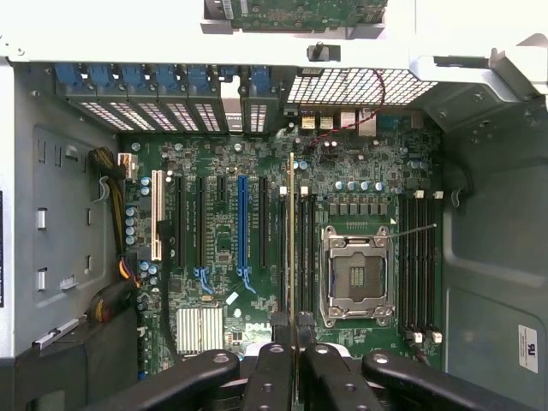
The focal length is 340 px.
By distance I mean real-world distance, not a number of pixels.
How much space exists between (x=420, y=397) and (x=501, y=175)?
0.248m

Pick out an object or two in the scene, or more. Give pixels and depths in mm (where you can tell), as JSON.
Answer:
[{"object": "CPU socket", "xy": [356, 274], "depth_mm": 341}, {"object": "ram", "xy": [292, 241]}]

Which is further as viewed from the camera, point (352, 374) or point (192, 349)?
point (192, 349)

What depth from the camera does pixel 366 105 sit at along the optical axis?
1.009 ft

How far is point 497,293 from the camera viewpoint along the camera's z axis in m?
0.274

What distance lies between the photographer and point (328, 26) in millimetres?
331

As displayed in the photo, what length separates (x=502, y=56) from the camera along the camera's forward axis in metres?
0.205

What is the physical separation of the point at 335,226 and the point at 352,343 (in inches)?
4.78

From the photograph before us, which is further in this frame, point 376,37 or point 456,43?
point 376,37

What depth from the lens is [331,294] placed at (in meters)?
0.338

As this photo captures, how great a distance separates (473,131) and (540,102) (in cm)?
8.1

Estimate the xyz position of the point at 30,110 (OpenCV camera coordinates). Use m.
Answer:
(-0.144, -0.059, 0.198)

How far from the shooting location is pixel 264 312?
33.7 cm

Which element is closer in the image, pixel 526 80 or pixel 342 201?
pixel 526 80

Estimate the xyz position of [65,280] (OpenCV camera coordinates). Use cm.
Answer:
(-14.7, 5.0, 23.7)

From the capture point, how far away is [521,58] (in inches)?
7.99

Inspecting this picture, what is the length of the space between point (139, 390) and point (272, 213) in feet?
0.853

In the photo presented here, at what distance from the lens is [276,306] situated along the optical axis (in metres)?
0.338
